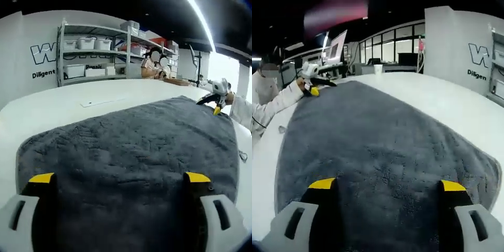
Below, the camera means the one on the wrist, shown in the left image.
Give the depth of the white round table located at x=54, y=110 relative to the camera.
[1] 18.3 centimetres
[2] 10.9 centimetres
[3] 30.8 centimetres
3
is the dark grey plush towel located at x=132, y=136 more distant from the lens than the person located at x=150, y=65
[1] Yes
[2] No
2
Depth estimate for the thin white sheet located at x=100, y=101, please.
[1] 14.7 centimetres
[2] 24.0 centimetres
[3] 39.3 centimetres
3
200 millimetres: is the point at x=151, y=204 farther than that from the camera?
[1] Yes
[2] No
2
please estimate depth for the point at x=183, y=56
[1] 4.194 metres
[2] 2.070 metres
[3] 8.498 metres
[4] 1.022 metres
1
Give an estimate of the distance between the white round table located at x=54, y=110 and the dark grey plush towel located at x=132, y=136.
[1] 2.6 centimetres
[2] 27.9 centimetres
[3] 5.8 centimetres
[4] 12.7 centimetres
2
